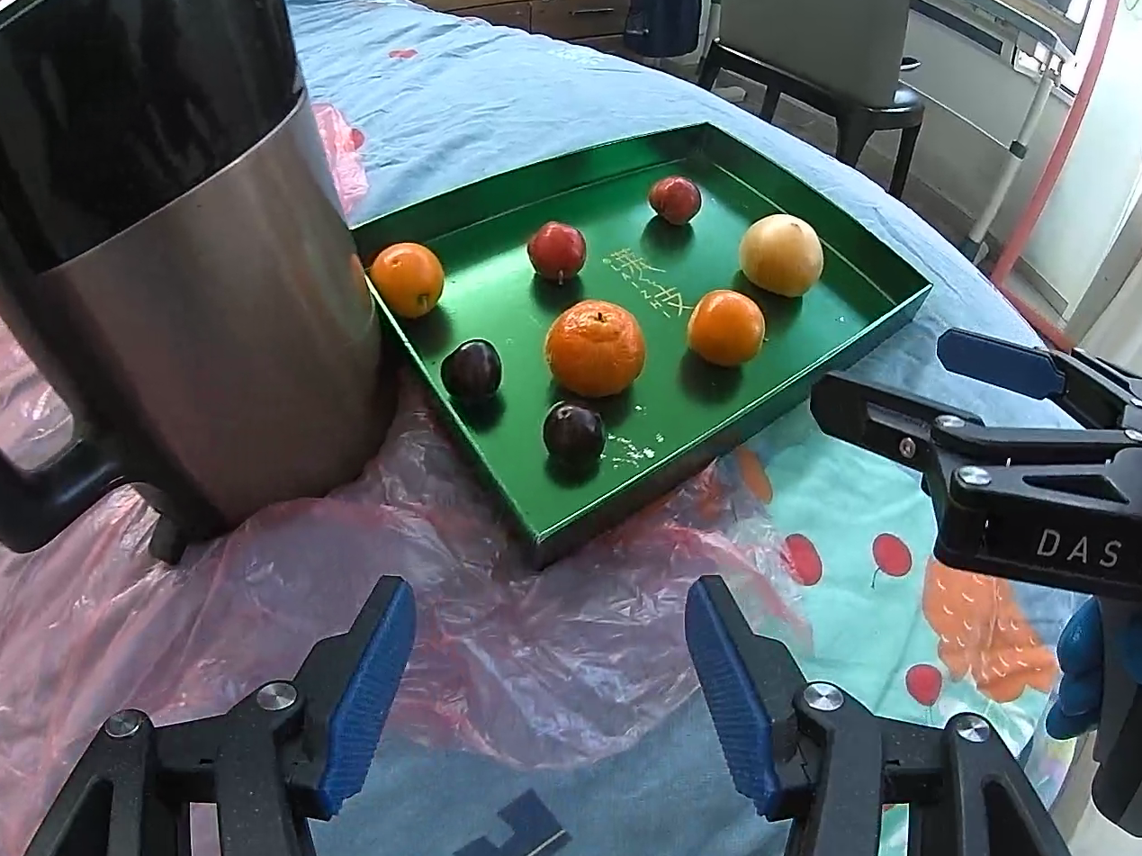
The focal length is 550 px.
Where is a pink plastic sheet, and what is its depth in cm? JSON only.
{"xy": [85, 602], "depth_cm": 18.9}
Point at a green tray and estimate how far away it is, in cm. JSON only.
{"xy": [685, 411], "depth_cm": 25.8}
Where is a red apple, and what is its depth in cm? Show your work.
Pixel: (554, 249)
Endpoints: (528, 242), (584, 261)
Span in pixels = √((584 - 528)² + (261 - 242)²) = 59 px
Actual span ≈ 3.2 cm
Distance from the camera = focal length × actual span / span in pixels = 550 × 3.2 / 59 = 29.8 cm
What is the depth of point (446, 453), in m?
0.240
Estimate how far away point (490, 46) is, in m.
0.595
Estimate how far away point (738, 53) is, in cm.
90.1
